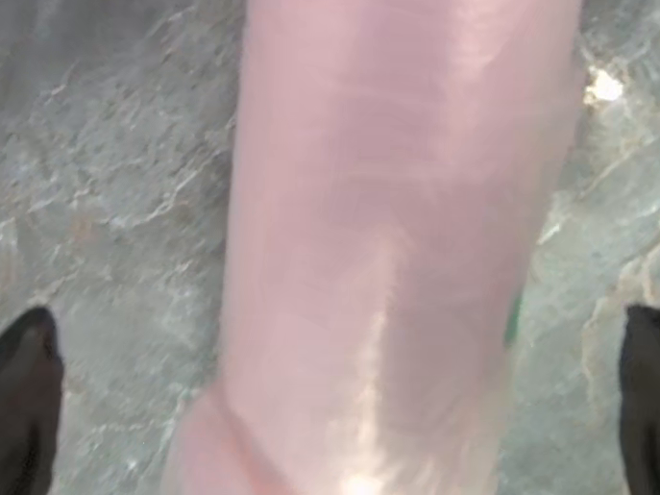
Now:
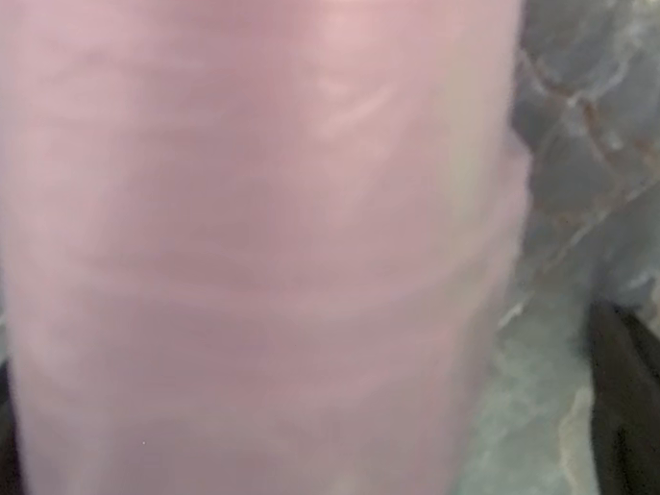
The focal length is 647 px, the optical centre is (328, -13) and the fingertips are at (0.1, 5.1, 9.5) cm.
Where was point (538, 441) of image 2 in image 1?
[565, 341]
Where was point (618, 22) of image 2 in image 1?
[645, 10]
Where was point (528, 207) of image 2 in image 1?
[572, 145]
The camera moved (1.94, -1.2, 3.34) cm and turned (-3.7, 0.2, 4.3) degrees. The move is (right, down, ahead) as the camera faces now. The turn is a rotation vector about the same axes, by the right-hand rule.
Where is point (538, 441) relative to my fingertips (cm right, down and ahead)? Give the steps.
Match in image 1: (565, 341)
Lens distortion: small
With the camera's turn undone = (565, 341) rotated by (3.7, -0.2, -4.3) degrees = (579, 270)
Parallax in y = 270 - 441 = -171 px
Pixels from centre = 270 - (-13) = 283 px
Depth = (focal length × move down - pixels from centre × move ahead) / parallax = (647 × (-1.2) - 283 × 3.34) / (-171) = (-776.4 - 945.22) / (-171) = -1721.62 / (-171) = 10.1 cm
Right of the camera ≈ 3.3 cm
Down from the camera ≈ 6.6 cm
Offset = (right, down, depth) - fingertips = (3.3, 6.6, 10.1) - (0.1, 5.1, 9.5) = (3.2, 1.5, 0.6) cm
Between the fingers? maybe
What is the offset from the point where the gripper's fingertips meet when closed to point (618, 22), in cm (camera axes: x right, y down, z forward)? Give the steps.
Match in image 1: (645, 10)
Lens distortion: small
With the camera's turn undone = (645, 10) rotated by (3.7, -0.2, -4.3) degrees = (642, -55)
Parallax in y = -55 - 22 = -77 px
Pixels from centre = -55 - (-13) = -42 px
Depth = (focal length × move down - pixels from centre × move ahead) / parallax = (647 × (-1.2) - (-42) × 3.34) / (-77) = (-776.4 - (-140.28)) / (-77) = -636.12 / (-77) = 8.3 cm
Right of the camera = (x - centre x) × depth / focal length = (618 - 328) × 8.3 / 647 = 3.7 cm
Down from the camera = (y - centre y) × depth / focal length = (22 - (-13)) × 8.3 / 647 = 0.4 cm
Offset = (right, down, depth) - fingertips = (3.7, 0.4, 8.3) - (0.1, 5.1, 9.5) = (3.6, -4.7, -1.2) cm
Between the fingers? no
